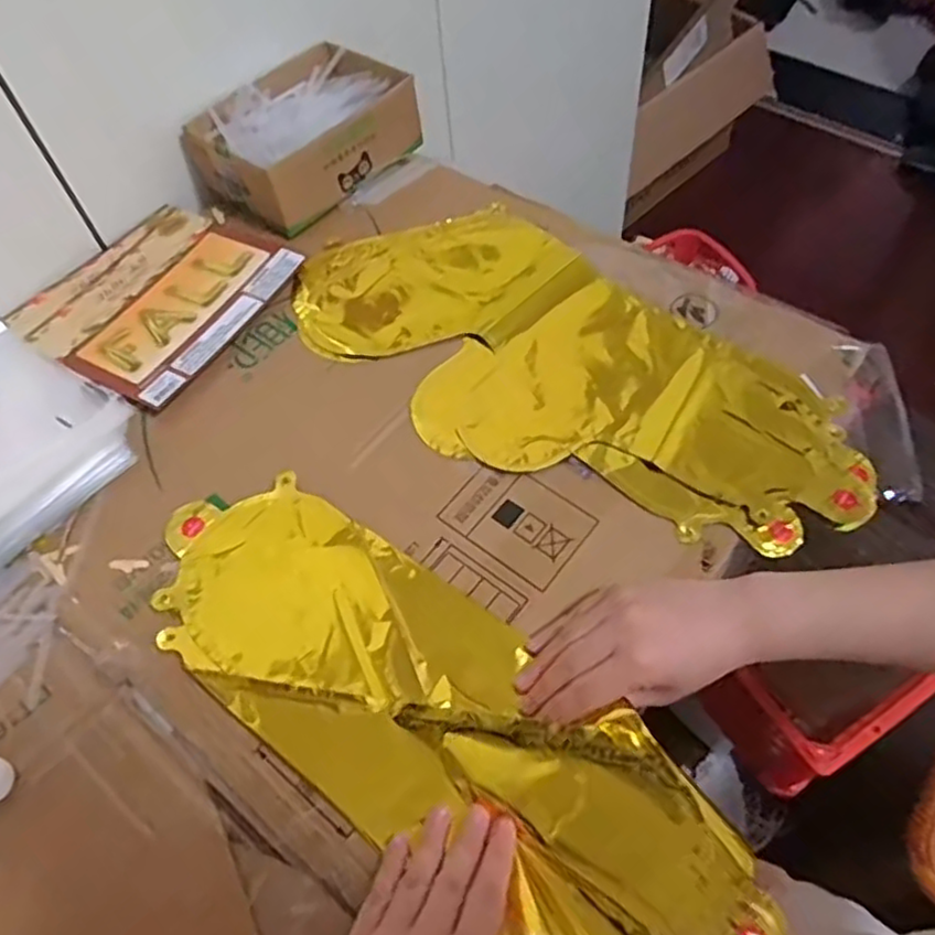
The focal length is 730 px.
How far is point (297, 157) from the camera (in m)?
0.658
